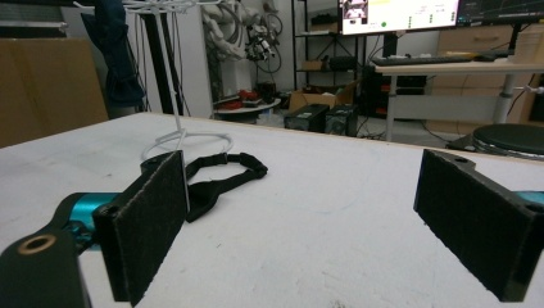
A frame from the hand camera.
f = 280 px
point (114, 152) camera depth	0.45m
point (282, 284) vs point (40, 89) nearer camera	point (282, 284)
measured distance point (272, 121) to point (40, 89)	1.83m
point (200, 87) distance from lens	2.55m
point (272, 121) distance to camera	2.85m
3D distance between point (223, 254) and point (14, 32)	2.11m
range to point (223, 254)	0.21m
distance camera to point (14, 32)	1.58m
